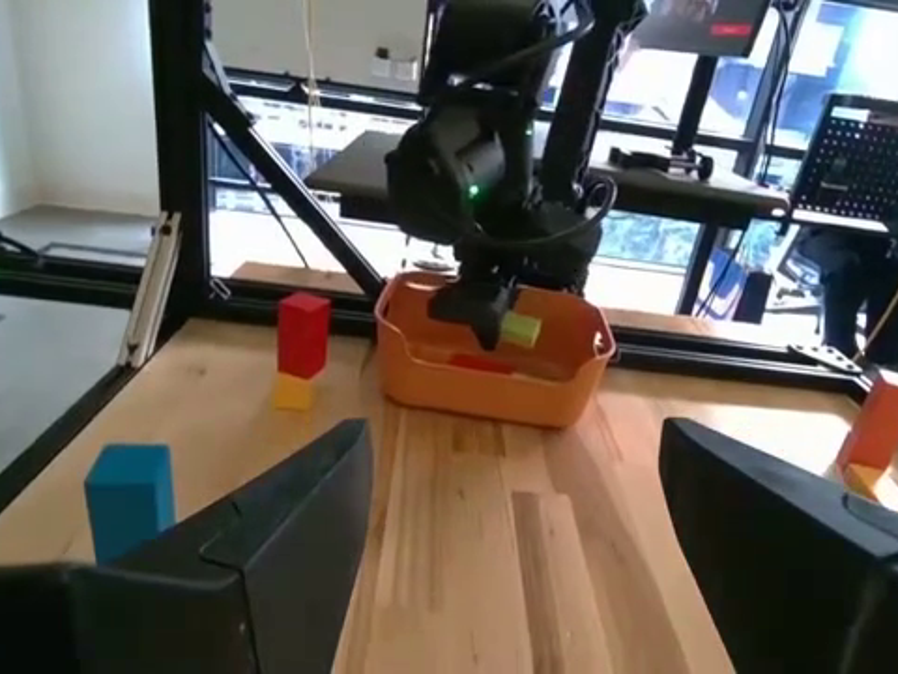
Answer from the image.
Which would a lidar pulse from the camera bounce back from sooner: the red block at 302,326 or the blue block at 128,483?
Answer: the blue block
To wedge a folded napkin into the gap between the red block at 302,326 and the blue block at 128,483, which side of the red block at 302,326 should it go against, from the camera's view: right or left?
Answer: left
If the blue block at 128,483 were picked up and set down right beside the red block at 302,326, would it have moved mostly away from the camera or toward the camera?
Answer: away from the camera
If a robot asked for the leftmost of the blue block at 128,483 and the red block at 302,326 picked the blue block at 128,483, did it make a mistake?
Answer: no
